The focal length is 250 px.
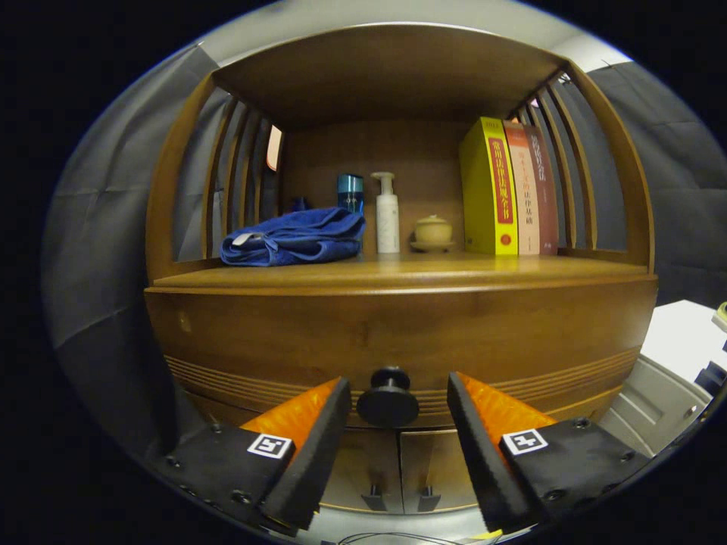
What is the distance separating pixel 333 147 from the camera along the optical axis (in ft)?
1.81

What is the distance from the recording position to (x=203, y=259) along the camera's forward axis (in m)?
0.32

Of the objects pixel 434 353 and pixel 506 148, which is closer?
pixel 434 353

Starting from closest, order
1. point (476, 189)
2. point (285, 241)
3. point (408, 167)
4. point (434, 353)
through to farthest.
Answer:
point (434, 353) < point (285, 241) < point (476, 189) < point (408, 167)

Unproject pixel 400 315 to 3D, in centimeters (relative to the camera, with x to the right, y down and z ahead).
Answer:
(2.4, 3.2, 15.9)

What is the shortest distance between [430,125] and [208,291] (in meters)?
0.62

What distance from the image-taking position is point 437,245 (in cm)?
43.7

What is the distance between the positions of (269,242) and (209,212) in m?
0.16

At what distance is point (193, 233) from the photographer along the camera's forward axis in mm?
391

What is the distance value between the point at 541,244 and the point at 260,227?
43.5 centimetres

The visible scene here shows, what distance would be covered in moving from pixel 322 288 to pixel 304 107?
51.8 cm

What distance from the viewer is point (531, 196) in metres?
0.31

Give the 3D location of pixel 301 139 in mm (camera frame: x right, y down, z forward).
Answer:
(-180, -407, 564)

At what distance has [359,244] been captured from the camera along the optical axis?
395mm

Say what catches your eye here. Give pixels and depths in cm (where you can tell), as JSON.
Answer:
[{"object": "round dark knob", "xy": [388, 397]}, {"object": "white pump bottle", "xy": [386, 216], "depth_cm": 47.5}, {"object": "folded blue towel", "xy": [295, 238], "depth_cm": 28.9}, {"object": "blue bottle", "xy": [351, 193], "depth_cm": 46.4}, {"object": "countertop", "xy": [513, 271]}, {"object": "small yellow lidded pot", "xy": [432, 231], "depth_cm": 43.5}]

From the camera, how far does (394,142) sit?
0.53m

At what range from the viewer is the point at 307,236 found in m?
0.29

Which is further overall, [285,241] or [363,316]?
[285,241]
